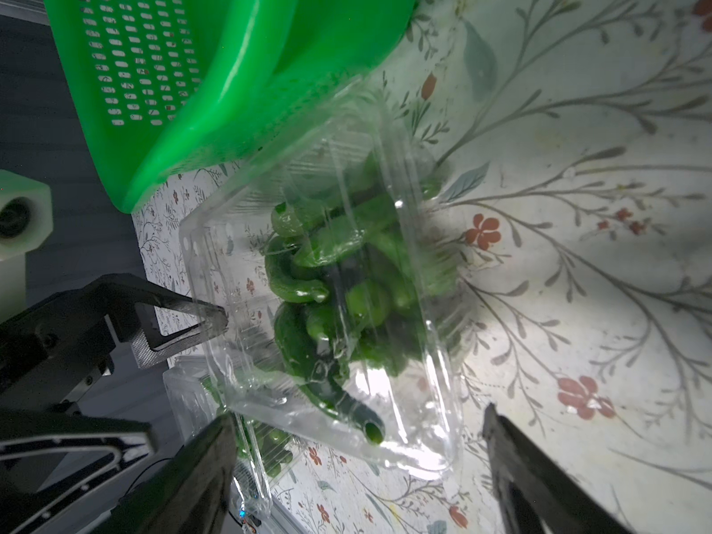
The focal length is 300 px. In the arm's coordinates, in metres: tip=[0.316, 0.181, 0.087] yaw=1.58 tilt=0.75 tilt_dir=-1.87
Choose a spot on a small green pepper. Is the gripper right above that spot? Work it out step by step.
Small green pepper: pixel (293, 290)
Spot straight below the gripper: (471, 337)
Gap right in the picture ≈ -0.074 m
Gap up in the picture ≈ 0.021 m
Picture right, in the arm's axes = (cos(yaw), sin(yaw)) = (cos(1.58), sin(1.58)) = (-0.009, 1.000)
Picture up, in the arm's axes = (-sin(yaw), cos(yaw)) = (-1.000, -0.009)
Move = gap right × picture right + gap up × picture up = -0.074 × (-0.009, 1.000) + 0.021 × (-1.000, -0.009) = (-0.020, -0.074) m
New position = tip + move = (0.316, 0.181) + (-0.020, -0.074) = (0.296, 0.107) m
Distance to move = √((-0.020)² + (-0.074)²) = 0.077 m
Lined up (within 0.02 m)? 0.077 ≥ 0.02, so no
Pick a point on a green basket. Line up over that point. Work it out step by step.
Green basket: pixel (189, 76)
Spot straight below the gripper: (471, 337)
Gap right in the picture ≈ -0.244 m
Gap up in the picture ≈ 0.149 m
Picture right, in the arm's axes = (cos(yaw), sin(yaw)) = (cos(1.58), sin(1.58)) = (-0.009, 1.000)
Picture up, in the arm's axes = (-sin(yaw), cos(yaw)) = (-1.000, -0.009)
Move = gap right × picture right + gap up × picture up = -0.244 × (-0.009, 1.000) + 0.149 × (-1.000, -0.009) = (-0.147, -0.245) m
New position = tip + move = (0.316, 0.181) + (-0.147, -0.245) = (0.169, -0.064) m
Distance to move = √((-0.147)² + (-0.245)²) = 0.286 m
Lined up to begin with (within 0.02 m)? 0.286 ≥ 0.02, so no
